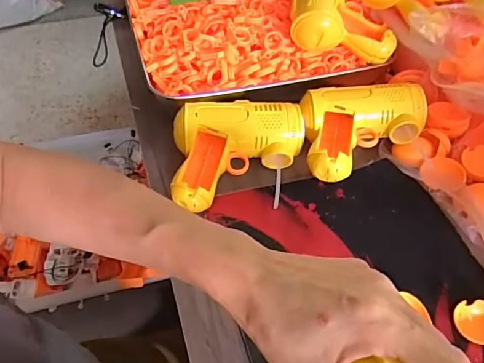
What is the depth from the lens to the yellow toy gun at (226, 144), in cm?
44.5
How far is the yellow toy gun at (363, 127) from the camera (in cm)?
45.7
